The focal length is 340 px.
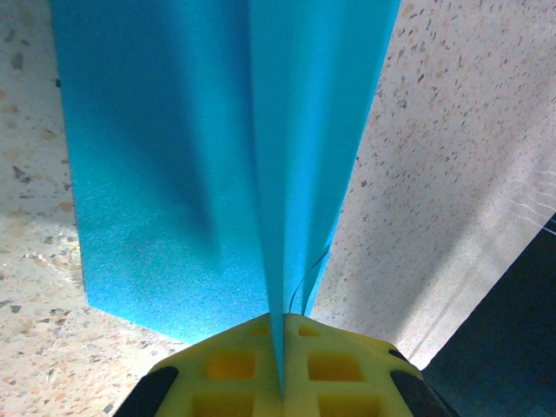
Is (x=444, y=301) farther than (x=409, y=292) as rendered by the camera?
Yes

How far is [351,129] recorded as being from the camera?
0.394 feet

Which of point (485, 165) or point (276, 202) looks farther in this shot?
point (485, 165)

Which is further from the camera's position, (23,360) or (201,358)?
(23,360)

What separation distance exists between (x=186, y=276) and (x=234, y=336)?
0.039m

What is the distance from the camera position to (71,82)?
66 mm

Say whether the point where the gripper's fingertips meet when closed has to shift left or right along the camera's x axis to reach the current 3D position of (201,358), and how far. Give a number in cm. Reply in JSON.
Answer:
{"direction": "left", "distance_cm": 1.7}

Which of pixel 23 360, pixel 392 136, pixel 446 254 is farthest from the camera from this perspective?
pixel 446 254

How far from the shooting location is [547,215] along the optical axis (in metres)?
0.515

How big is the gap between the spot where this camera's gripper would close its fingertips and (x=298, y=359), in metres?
0.026

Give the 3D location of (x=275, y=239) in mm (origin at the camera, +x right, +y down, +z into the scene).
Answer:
(-1, 11, 119)

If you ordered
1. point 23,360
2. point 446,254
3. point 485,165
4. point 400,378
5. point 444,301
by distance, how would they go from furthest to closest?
point 444,301, point 446,254, point 485,165, point 23,360, point 400,378

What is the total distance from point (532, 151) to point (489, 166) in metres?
0.083

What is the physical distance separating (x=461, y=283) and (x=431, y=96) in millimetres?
322

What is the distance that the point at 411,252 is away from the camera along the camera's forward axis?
9.32 inches

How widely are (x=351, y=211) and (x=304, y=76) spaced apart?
0.079 metres

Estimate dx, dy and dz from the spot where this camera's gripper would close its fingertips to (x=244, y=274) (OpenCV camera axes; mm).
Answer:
(-13, -11, 27)

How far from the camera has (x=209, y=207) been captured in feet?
0.324

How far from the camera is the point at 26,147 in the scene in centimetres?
6.8

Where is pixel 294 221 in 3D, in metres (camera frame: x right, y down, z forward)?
(0.006, 0.005, 0.121)

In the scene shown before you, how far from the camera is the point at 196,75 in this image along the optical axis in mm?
77

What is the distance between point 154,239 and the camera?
95 millimetres

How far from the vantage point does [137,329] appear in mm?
116

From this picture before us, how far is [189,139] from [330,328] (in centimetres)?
5.8

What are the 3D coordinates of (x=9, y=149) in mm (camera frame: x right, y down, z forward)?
(-53, -12, 67)

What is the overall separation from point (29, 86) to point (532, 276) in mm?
744

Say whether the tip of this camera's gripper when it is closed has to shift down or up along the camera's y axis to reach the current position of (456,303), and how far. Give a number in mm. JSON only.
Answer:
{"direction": "down", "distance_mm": 94}
